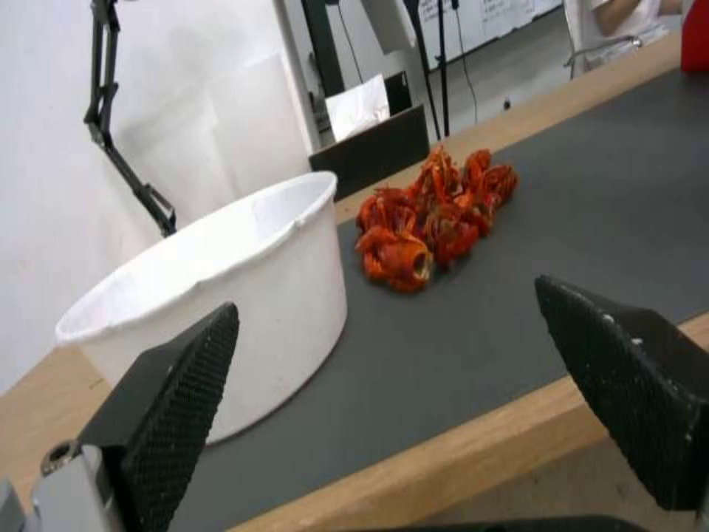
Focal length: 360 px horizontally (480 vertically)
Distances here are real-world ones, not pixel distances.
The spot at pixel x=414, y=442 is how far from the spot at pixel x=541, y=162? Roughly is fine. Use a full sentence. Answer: Going straight from the spot at pixel x=541, y=162 to the spot at pixel x=414, y=442 covers 0.36 meters.
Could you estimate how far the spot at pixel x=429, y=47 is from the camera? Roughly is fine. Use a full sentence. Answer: The scene depth at the spot at pixel x=429, y=47 is 2.46 meters.
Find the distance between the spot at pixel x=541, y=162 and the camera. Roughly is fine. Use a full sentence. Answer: In camera coordinates, the spot at pixel x=541, y=162 has a depth of 0.44 meters.
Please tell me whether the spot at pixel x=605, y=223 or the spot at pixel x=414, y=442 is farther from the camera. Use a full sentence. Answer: Of the pair the spot at pixel x=605, y=223 and the spot at pixel x=414, y=442, the one farther out is the spot at pixel x=605, y=223.
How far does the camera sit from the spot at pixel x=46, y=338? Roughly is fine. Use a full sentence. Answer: The camera sees the spot at pixel x=46, y=338 at a depth of 0.75 meters.
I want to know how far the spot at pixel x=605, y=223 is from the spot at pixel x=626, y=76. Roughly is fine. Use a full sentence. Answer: The real-world distance between the spot at pixel x=605, y=223 and the spot at pixel x=626, y=76 is approximately 0.47 meters.
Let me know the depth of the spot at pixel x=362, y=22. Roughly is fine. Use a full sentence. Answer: The camera is separated from the spot at pixel x=362, y=22 by 2.38 meters.
